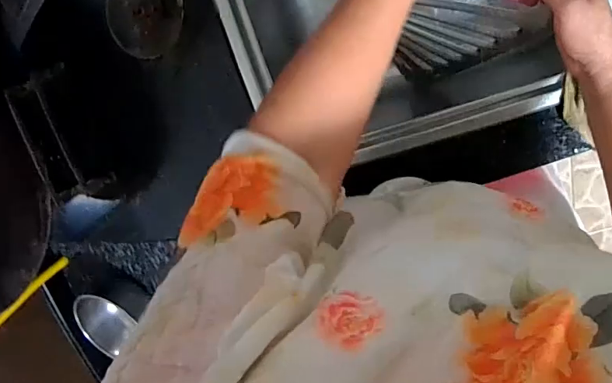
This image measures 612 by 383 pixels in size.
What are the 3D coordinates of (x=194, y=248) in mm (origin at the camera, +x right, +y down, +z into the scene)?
(-67, 35, 282)

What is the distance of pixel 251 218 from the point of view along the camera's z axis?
29.0 cm

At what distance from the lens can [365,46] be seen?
1.158 ft

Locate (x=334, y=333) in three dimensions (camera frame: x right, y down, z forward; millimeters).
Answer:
(12, 69, 226)

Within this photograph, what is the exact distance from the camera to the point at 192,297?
0.248 metres

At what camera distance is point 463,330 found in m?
0.220

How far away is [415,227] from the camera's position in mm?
304

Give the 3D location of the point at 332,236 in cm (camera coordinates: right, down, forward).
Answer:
(1.6, 2.8, 30.2)

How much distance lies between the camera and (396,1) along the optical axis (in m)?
0.354

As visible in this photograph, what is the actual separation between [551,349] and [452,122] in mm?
378

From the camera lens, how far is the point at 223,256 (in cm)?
26.7

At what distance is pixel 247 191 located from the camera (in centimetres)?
30.6

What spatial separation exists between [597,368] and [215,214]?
0.783 feet

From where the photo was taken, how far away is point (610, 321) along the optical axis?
0.713ft
